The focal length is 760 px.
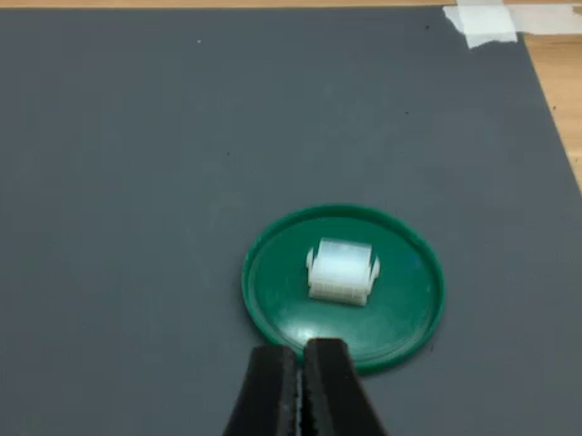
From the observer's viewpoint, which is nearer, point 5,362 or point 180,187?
point 5,362

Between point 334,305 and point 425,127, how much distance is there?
0.131 m

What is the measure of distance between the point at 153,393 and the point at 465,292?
0.454 feet

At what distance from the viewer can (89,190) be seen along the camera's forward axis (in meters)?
0.385

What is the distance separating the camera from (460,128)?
407mm

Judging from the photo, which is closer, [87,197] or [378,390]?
[378,390]

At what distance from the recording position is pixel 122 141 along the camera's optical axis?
1.342 feet

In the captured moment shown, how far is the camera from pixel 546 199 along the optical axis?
37.0cm

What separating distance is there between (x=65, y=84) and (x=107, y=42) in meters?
0.043

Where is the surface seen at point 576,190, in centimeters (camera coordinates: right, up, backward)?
(13.6, 1.3, -37.3)

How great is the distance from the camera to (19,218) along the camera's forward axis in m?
0.373

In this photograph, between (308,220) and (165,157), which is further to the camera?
(165,157)

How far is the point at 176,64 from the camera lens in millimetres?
452

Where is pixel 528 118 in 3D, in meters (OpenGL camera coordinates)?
(0.124, 0.052, -0.406)

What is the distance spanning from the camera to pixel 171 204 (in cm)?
37.8

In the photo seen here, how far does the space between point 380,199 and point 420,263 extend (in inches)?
1.87

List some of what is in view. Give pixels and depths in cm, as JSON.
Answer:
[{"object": "white terminal", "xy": [341, 272], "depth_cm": 32.3}, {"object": "green lid", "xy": [406, 305], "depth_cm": 32.8}]

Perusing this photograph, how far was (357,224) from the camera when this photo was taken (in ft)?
1.162
